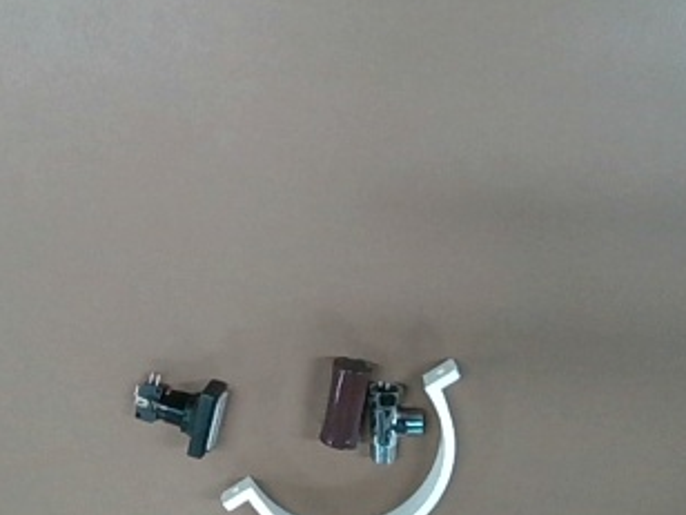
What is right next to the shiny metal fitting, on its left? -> A dark reddish-brown cylinder-like object.
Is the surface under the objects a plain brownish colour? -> Yes, the surface is plain and brownish.
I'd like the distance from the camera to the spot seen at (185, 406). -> 61.9 cm.
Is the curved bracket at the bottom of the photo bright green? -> No, it is white.
